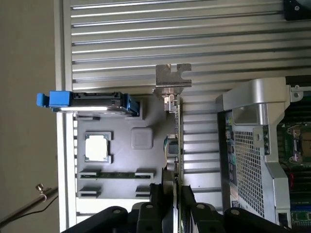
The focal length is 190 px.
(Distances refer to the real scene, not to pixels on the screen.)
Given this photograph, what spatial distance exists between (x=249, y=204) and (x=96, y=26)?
1.460 feet

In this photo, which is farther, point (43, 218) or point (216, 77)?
point (43, 218)

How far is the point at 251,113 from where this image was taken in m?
0.26

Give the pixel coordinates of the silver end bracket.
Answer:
(172, 80)

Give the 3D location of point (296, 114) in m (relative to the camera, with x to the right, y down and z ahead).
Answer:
(0.274, -0.009, 0.366)

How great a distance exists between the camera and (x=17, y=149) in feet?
4.24

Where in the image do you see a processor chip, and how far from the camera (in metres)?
(96, 147), 0.381 metres

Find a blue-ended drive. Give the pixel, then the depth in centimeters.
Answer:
[92, 103], 24.7 centimeters

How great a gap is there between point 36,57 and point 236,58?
138.4 centimetres

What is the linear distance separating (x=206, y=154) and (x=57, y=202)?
4.099 feet

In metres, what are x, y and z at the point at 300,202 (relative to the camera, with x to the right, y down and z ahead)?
(0.274, 0.160, 0.358)

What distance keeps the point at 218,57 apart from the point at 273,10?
15.4 cm

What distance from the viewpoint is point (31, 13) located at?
1.33m

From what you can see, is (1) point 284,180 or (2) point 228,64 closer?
(1) point 284,180

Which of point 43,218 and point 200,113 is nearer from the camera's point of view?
point 200,113

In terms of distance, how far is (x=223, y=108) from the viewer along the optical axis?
1.115 feet

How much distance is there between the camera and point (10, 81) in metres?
1.32

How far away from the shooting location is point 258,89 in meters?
0.23

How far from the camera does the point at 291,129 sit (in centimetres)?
36.4

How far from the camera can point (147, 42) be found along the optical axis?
405 mm
